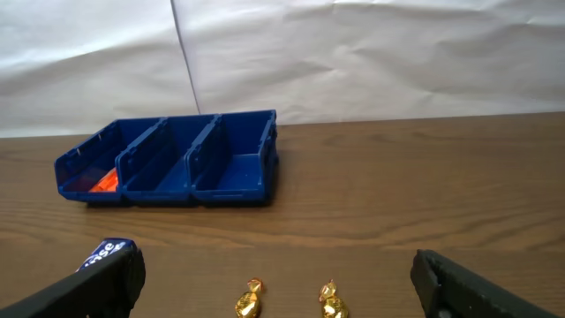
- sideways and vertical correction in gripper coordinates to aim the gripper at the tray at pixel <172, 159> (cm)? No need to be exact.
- Go 19 centimeters left and 16 centimeters down.
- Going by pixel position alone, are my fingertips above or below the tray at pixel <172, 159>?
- The fingertips appear below the tray at pixel <172, 159> in the photo.
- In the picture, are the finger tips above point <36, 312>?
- Yes.
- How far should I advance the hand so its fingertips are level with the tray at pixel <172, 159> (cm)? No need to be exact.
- Estimated 36 centimeters.
